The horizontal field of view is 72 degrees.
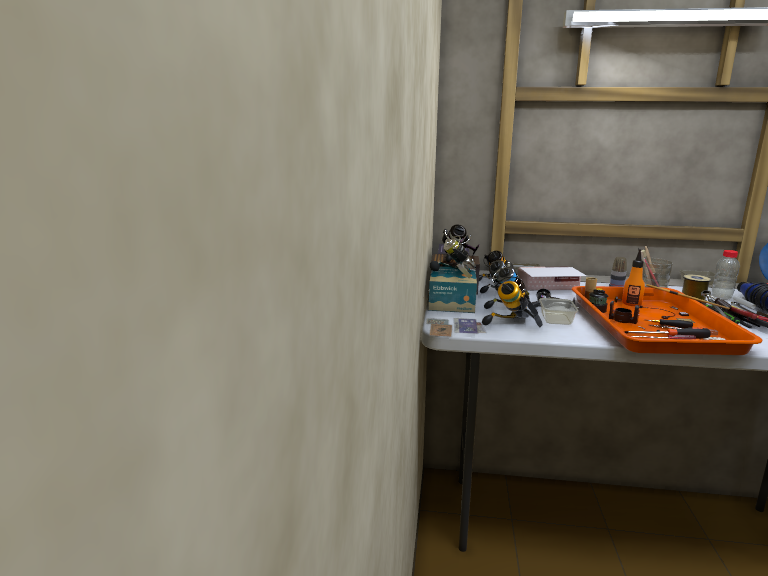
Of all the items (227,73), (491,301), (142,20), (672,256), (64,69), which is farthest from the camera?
(672,256)

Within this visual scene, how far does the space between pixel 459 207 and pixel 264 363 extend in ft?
5.329

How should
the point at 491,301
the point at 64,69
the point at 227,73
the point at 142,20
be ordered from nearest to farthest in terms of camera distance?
the point at 64,69 < the point at 142,20 < the point at 227,73 < the point at 491,301

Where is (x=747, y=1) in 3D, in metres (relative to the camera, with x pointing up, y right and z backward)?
(0.812, 1.030, -1.492)

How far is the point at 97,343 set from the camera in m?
0.100

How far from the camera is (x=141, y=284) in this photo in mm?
113

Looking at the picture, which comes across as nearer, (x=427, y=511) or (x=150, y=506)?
(x=150, y=506)

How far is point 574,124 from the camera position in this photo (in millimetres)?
1643

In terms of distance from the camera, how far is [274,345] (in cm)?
20.3

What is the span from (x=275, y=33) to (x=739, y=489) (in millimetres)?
2220

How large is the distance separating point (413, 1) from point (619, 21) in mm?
1073

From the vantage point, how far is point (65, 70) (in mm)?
88

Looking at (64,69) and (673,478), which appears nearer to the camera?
(64,69)

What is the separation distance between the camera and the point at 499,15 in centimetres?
158.4

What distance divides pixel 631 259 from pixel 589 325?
56.1 cm

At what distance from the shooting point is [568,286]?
1584mm

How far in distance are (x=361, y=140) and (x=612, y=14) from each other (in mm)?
1431

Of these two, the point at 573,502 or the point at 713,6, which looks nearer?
the point at 713,6

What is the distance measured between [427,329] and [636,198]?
0.901 meters

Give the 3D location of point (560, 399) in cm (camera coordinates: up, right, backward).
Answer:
(-38.5, 61.0, -182.0)

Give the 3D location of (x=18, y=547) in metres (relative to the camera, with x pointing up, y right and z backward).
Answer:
(-0.041, -0.058, -0.083)

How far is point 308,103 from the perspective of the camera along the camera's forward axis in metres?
0.233

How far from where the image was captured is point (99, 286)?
10.0 cm
